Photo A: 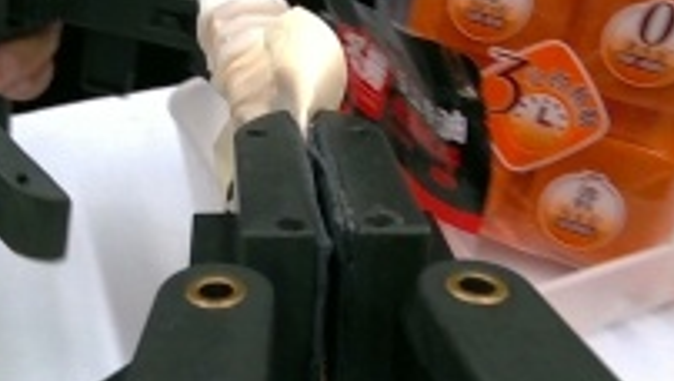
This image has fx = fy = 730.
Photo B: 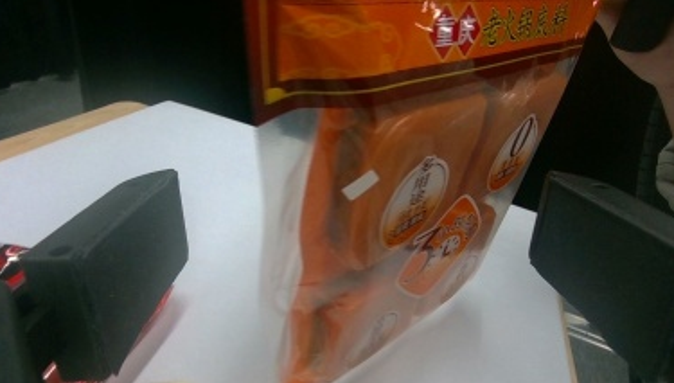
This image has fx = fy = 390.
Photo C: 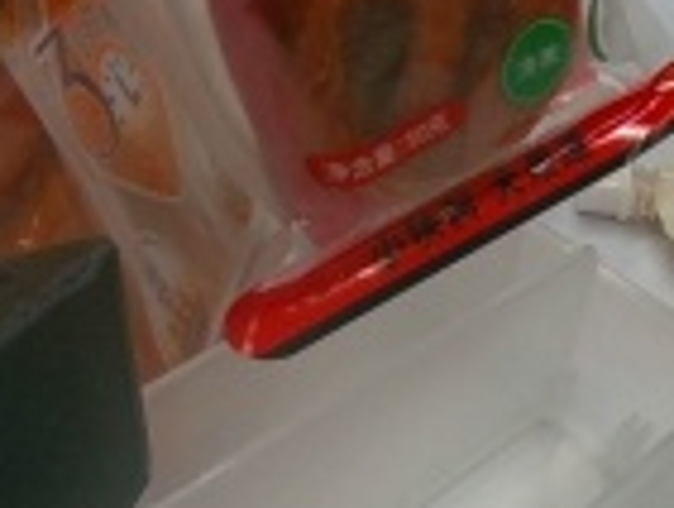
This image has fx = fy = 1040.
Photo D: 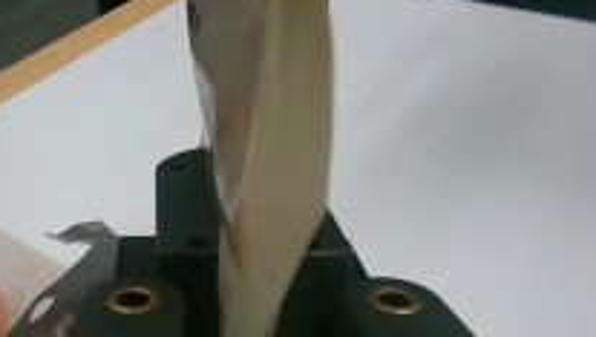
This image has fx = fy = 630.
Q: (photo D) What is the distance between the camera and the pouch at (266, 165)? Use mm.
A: About 72mm.
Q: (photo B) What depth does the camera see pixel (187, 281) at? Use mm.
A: About 275mm.
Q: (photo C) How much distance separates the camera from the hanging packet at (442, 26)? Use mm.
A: About 175mm.
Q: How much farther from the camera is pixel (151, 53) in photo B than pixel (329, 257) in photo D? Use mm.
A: 1061mm.
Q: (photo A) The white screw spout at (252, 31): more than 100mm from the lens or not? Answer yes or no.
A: Yes.
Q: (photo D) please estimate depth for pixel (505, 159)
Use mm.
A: About 441mm.
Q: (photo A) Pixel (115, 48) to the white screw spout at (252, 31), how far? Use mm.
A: About 109mm.
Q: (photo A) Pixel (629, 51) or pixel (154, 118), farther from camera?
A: Pixel (154, 118).
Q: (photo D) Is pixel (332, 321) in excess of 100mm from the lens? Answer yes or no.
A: No.
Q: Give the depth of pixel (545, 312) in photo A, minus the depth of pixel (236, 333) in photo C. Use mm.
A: -117mm.
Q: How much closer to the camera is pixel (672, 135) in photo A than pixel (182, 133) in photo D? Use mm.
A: 116mm.
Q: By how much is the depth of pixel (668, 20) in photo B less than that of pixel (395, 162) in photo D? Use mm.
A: 211mm.
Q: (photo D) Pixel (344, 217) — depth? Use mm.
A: About 385mm.
